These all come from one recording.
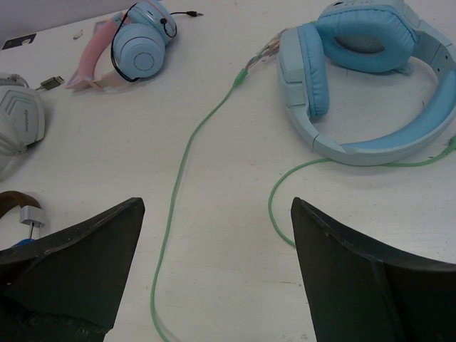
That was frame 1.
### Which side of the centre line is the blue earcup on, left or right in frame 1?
right

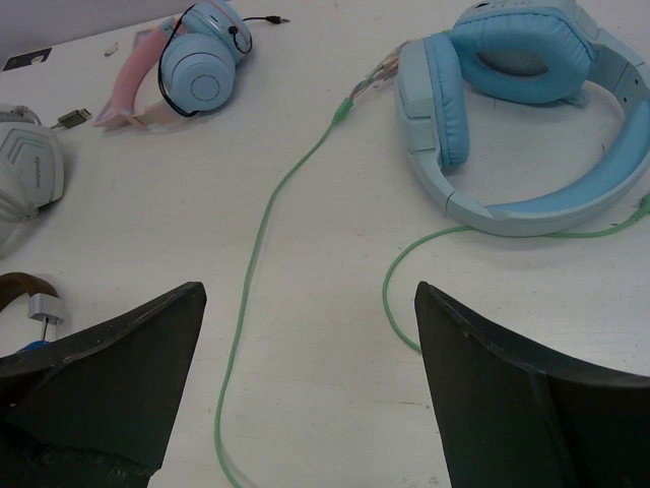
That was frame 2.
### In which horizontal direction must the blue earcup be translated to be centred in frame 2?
left

